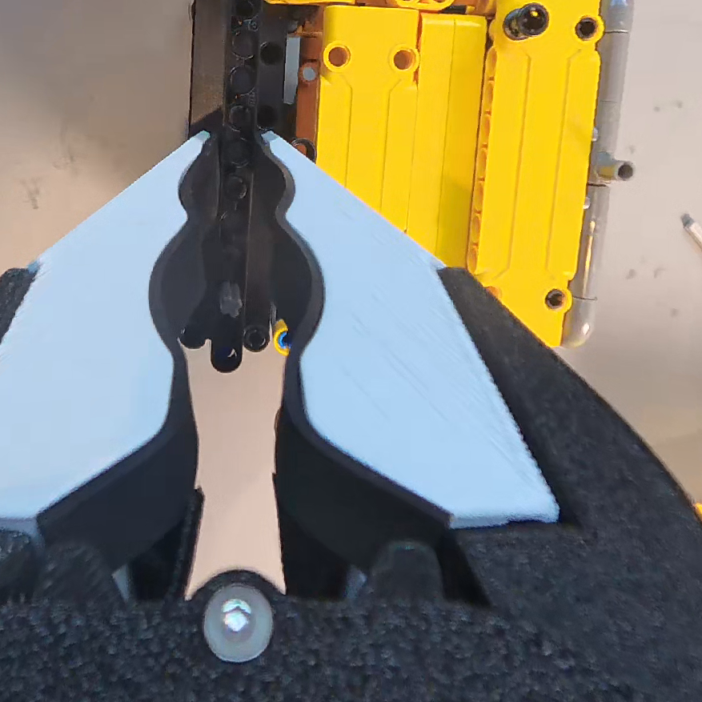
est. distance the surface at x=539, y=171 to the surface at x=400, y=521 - 11 centimetres.
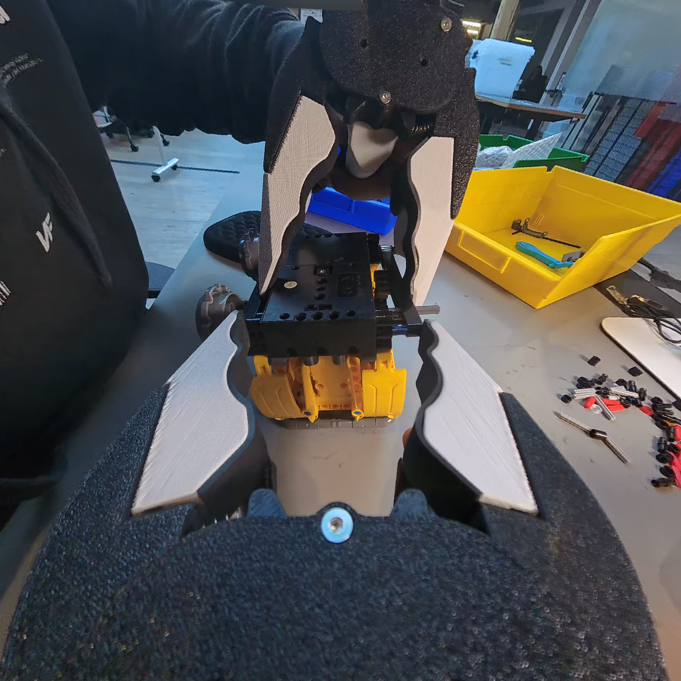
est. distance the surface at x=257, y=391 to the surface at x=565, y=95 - 670 centimetres.
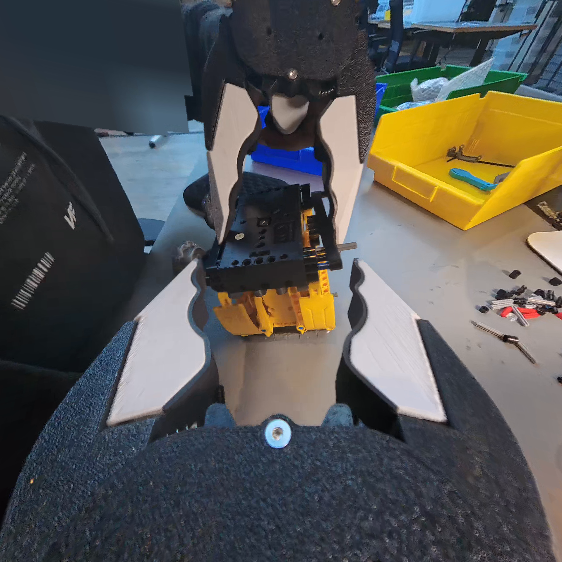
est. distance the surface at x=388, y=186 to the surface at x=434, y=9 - 424 centimetres.
